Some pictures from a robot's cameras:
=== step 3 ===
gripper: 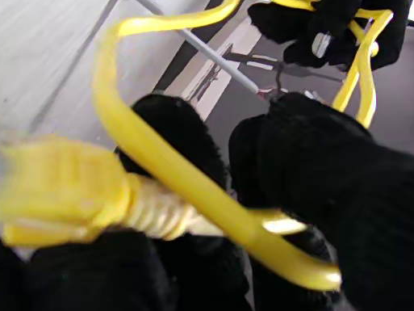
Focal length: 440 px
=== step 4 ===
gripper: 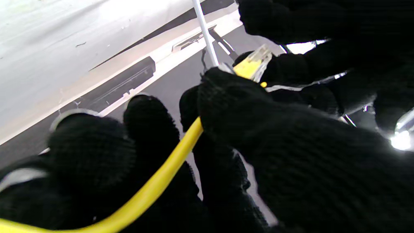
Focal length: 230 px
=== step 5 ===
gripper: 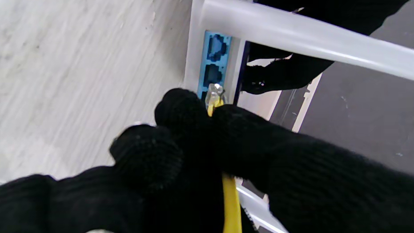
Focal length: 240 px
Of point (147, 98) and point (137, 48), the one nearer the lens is point (137, 48).
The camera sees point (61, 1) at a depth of 4.4 inches.
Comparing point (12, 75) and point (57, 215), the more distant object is point (12, 75).
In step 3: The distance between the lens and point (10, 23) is 13.7 inches.
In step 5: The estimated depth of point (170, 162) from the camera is 2.8 inches.
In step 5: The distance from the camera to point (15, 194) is 2.3 inches.
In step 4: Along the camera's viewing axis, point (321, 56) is 5.9 inches out.
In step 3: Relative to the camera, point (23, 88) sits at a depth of 15.6 inches.
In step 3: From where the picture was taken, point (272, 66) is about 36.2 inches away.
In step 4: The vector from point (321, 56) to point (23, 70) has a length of 12.9 inches.
